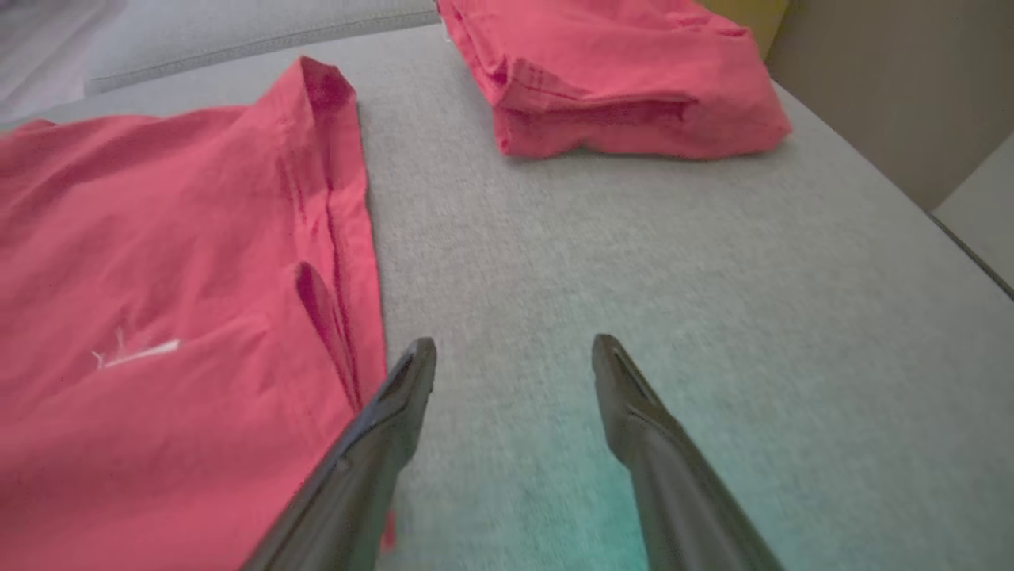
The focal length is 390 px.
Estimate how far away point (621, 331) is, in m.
0.143
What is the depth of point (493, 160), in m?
0.191
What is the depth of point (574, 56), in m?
0.177
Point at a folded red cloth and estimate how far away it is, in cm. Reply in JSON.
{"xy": [627, 71], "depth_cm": 17.6}
